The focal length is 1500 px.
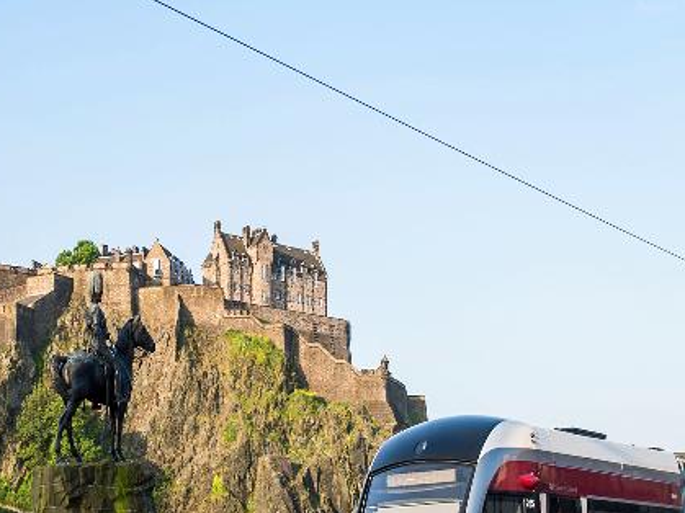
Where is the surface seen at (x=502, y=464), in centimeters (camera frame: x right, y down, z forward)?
(160, 209, 1516)

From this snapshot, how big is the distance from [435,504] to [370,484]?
1.04 meters

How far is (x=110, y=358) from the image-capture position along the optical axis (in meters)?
24.6

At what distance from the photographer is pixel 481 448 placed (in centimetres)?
1518

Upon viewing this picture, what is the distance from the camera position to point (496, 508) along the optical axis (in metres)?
14.9

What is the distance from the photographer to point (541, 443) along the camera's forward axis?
15800 mm

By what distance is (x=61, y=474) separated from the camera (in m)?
23.1

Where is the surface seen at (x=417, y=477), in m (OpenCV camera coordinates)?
(0.76, 2.25, 15.26)

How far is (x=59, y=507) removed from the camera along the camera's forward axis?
22945mm

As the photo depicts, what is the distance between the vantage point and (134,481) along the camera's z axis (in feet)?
77.6

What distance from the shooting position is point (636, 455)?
17767 millimetres

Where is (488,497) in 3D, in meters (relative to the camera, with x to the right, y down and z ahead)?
(1.43, 2.37, 14.83)

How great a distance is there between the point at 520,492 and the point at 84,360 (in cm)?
1089

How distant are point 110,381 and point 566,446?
10262 millimetres

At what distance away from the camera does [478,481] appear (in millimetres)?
14872
